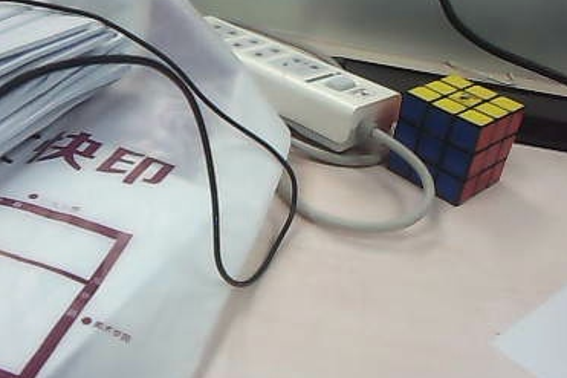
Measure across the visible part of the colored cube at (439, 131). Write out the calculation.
True size ≈ 7.7 cm
Endpoints: (399, 114), (505, 161)
Size in pixels = sqrt((505 - 399)^2 + (161 - 114)^2) = 116 px
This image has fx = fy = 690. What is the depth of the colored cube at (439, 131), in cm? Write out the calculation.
Distance from the camera = focal length * true size / size in pixels = 690 * 7.7 / 116 = 45.8 cm
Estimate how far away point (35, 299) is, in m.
0.279
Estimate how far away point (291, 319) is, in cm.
32.9
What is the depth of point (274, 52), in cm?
51.2
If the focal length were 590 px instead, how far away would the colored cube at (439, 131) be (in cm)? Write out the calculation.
Distance from the camera = focal length * true size / size in pixels = 590 * 7.7 / 116 = 39.2 cm
